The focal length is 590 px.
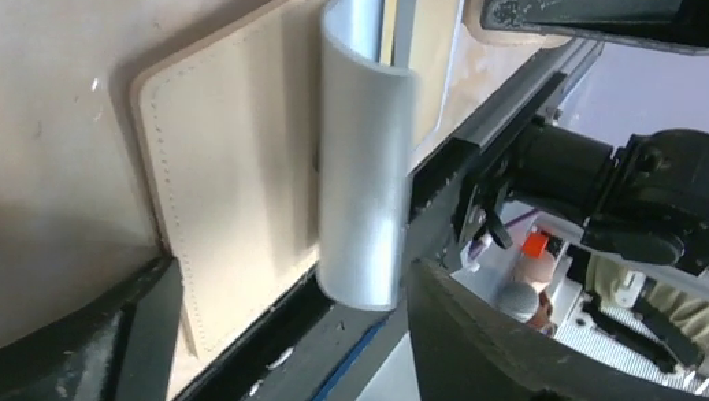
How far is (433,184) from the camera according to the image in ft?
1.13

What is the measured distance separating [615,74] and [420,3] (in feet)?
1.95

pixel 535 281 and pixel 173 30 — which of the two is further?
pixel 535 281

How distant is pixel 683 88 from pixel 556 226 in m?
0.32

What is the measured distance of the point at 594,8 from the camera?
226mm

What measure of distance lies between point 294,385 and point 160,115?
0.593 feet

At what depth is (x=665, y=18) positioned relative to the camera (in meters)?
0.23

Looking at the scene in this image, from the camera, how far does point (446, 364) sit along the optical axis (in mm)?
107

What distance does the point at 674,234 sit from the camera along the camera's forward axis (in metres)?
0.39

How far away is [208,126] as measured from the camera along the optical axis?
0.14m

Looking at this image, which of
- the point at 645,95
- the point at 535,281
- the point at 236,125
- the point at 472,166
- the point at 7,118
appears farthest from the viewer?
the point at 535,281

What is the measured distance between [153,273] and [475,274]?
48.6 cm

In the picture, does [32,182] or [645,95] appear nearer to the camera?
[32,182]

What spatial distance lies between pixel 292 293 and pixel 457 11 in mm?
131

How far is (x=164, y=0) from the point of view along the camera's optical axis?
0.360 feet

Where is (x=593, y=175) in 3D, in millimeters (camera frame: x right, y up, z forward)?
(162, 17, 426)

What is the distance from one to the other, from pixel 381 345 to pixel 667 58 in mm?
515

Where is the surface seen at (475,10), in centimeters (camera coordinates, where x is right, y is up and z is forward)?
(5.1, 8.1, 25.9)

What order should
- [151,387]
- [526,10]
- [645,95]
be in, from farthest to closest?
[645,95]
[526,10]
[151,387]

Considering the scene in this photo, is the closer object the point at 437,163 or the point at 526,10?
the point at 526,10

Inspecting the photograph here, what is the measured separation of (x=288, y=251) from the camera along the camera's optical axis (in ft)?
0.67

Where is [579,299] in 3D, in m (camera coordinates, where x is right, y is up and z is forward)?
(0.515, -0.228, 1.429)

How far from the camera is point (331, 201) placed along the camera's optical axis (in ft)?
0.58
